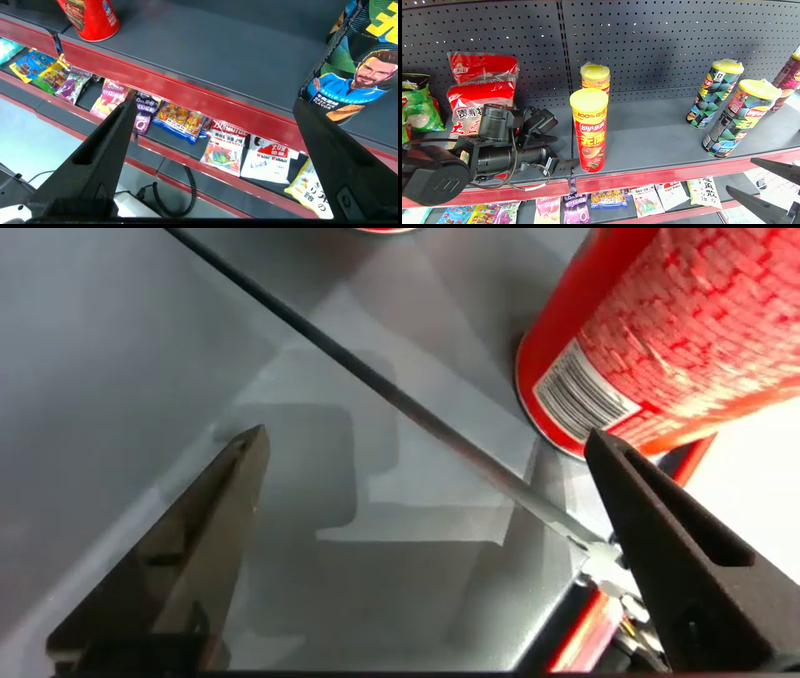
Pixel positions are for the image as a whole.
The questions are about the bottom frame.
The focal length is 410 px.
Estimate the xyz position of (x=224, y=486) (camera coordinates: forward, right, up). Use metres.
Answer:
(0.098, -0.041, -0.006)

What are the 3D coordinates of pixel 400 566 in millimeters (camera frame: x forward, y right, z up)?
(140, 0, -36)

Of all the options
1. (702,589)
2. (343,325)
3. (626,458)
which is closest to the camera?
(702,589)

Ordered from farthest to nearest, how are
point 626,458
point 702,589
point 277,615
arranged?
1. point 277,615
2. point 626,458
3. point 702,589

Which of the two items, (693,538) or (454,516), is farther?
(454,516)

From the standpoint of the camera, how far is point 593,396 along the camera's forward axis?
0.113 meters

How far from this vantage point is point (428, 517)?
0.474 feet

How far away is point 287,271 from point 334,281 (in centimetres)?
2.0

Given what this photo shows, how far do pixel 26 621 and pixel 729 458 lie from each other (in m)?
0.256

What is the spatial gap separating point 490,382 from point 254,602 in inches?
4.53

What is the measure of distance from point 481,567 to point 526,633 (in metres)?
0.026

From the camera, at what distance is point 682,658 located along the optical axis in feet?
0.276

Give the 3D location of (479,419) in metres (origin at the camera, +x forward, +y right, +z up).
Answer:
(0.152, 0.030, 0.015)

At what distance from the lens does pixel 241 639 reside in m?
0.134

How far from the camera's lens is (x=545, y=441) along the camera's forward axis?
0.491 ft

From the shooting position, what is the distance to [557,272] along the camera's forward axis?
166mm

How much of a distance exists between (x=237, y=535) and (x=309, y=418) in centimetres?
6.1

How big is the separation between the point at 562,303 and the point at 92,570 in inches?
6.80

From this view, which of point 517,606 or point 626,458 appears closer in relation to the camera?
point 626,458

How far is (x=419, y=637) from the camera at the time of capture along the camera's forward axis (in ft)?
0.442

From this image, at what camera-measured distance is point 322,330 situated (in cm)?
16.1

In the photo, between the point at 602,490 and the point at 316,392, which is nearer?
the point at 602,490

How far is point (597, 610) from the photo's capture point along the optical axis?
5.34 inches
